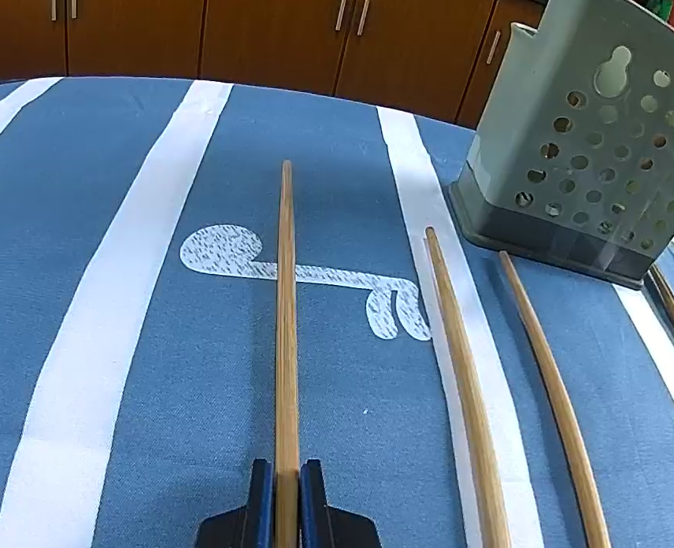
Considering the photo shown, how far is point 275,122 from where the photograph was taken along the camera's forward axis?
28.9 centimetres

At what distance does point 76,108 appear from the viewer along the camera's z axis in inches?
10.39

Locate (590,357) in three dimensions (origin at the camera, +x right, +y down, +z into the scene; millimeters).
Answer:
(115, 33, 196)

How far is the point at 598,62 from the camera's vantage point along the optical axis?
16.9cm

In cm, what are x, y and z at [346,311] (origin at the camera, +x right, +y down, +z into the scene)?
(0.4, 1.4, 17.8)

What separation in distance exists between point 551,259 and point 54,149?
0.27 metres

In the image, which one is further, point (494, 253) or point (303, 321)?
point (494, 253)

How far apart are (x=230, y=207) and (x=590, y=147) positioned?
0.17 metres

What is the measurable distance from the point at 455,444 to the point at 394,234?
0.354 feet

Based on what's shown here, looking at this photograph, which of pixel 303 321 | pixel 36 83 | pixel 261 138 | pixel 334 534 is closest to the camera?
pixel 334 534

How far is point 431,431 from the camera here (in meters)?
0.15

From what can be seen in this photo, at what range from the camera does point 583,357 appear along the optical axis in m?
0.19

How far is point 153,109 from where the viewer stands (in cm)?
27.5

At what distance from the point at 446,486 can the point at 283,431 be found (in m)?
0.05

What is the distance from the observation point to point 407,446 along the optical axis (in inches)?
5.53

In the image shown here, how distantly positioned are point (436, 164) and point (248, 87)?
141 mm

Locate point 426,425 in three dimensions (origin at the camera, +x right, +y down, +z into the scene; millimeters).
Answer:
(29, 47, 148)

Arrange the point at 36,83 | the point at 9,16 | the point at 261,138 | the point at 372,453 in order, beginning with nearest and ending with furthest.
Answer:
the point at 372,453, the point at 261,138, the point at 36,83, the point at 9,16

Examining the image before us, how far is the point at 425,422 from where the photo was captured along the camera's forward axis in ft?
0.49

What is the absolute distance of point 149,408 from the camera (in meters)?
0.13

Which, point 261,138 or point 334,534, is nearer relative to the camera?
point 334,534

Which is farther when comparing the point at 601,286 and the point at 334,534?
the point at 601,286

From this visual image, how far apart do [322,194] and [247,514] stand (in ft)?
0.57
